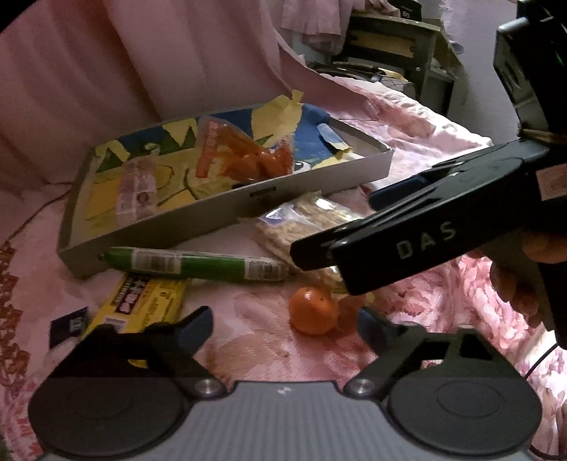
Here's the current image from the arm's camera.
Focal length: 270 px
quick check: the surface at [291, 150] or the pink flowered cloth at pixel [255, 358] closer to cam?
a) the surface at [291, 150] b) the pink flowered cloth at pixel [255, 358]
b

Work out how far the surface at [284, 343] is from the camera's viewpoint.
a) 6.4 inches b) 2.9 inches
a

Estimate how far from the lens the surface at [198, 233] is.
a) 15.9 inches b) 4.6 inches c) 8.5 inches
c

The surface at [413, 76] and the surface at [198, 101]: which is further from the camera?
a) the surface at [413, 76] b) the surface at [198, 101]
a

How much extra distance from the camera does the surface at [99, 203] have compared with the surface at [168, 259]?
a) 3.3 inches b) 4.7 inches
a

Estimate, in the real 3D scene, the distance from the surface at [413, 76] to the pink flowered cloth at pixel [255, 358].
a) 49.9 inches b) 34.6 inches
b

